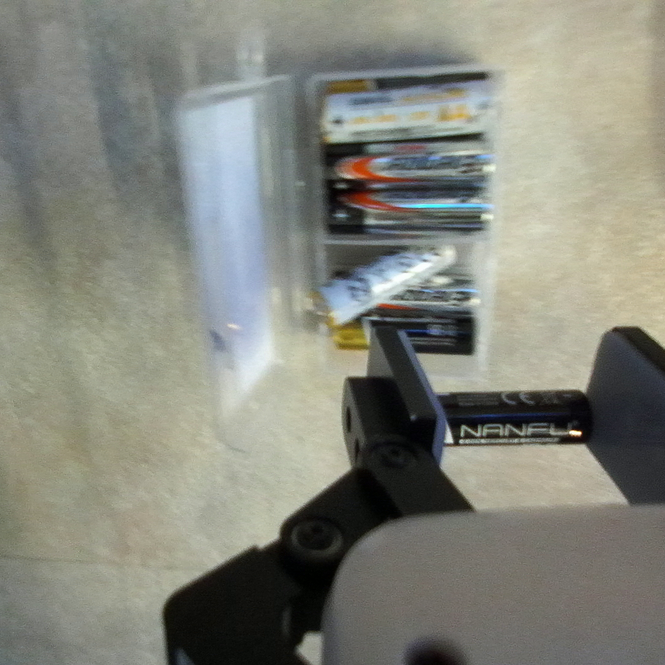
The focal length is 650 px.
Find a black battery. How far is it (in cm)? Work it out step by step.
Pixel: (518, 416)
Edges: (515, 391), (516, 443)
Span in pixels = √((516 − 515)² + (443 − 391)²) = 52 px
Actual span ≈ 1.3 cm
Depth = focal length × actual span / span in pixels = 650 × 1.3 / 52 = 16.2 cm
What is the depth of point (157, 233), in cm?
25.3
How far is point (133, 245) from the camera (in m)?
0.258
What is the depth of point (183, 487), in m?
0.302
